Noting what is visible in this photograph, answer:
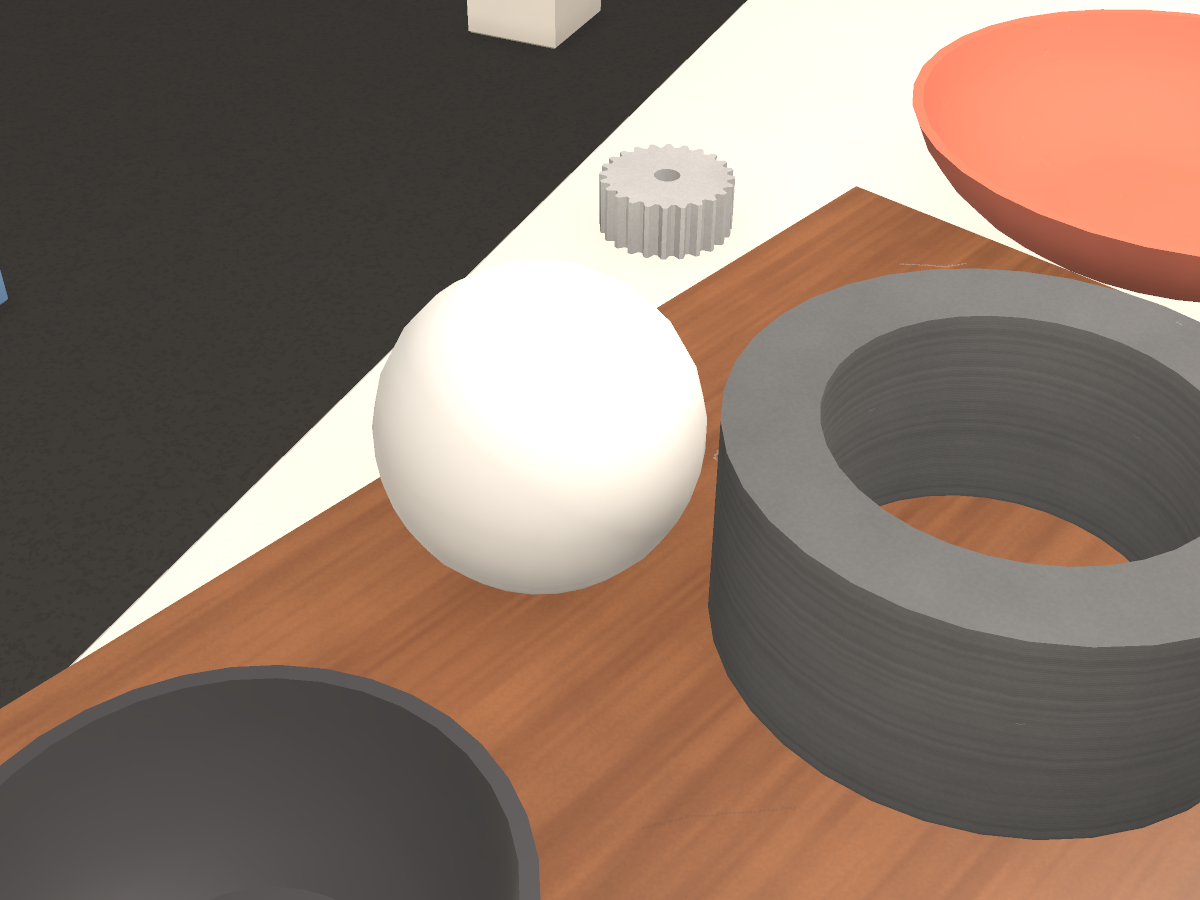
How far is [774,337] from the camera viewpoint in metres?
0.30

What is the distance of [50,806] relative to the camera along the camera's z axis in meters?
0.24

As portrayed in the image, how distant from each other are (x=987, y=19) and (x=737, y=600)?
35.0 cm

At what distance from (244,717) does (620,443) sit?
0.08 meters

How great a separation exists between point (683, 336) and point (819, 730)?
14.3 cm

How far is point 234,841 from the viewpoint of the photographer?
255 mm

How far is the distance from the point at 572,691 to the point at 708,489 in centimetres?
6.8

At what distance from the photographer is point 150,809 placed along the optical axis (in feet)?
0.82

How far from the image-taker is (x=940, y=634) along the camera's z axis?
24.4 cm

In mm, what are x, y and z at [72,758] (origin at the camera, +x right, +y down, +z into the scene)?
(-84, 49, 242)

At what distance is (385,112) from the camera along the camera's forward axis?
2.51 m

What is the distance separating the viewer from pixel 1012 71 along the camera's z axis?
466 millimetres

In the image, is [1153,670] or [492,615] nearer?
[1153,670]

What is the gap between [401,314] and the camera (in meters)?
2.03

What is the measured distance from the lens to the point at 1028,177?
0.45m

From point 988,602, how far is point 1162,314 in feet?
0.33

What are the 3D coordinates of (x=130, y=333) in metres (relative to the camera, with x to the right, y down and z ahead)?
(-0.615, -0.153, 1.991)

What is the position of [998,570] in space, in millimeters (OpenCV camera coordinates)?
(66, 20, 251)

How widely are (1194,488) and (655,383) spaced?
10.9 centimetres

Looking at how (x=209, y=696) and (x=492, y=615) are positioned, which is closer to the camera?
(x=209, y=696)
